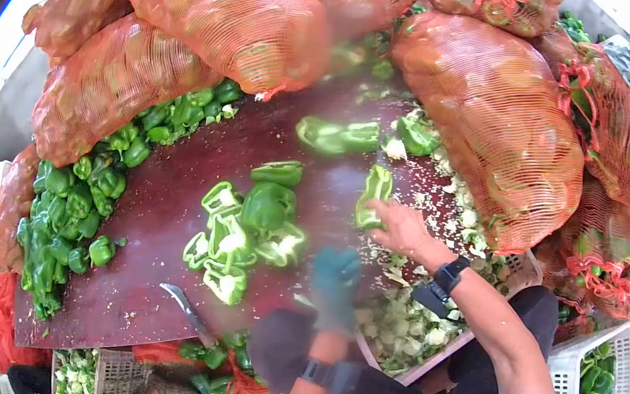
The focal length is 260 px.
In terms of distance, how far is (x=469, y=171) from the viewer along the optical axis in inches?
18.37

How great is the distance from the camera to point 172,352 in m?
0.667

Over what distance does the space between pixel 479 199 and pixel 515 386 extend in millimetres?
364

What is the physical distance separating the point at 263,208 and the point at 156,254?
13.10 inches

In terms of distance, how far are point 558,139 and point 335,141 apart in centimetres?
49.6

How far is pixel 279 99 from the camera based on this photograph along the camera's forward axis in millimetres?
761

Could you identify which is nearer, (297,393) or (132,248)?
(297,393)

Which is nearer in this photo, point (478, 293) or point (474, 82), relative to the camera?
point (478, 293)

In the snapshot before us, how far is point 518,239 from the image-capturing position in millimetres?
361

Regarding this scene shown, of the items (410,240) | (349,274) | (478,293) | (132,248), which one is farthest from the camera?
(132,248)

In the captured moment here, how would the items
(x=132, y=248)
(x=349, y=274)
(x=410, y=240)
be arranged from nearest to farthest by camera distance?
(x=410, y=240) < (x=349, y=274) < (x=132, y=248)

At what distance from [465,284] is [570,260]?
17.78 inches

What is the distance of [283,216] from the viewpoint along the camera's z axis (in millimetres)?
509

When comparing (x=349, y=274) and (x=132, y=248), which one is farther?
(x=132, y=248)

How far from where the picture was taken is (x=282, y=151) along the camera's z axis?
664 millimetres

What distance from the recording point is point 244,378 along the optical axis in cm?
58.8

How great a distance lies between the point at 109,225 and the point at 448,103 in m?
0.973

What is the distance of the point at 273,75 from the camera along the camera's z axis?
36.1cm

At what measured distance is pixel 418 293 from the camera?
35.6 cm

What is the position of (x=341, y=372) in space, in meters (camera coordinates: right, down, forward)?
(0.032, 0.234, 0.290)

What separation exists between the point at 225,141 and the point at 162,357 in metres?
0.759

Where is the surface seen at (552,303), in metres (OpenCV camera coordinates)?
(0.545, 0.222, 0.368)

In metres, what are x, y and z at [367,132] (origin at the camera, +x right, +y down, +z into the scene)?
(0.122, -0.156, 0.605)
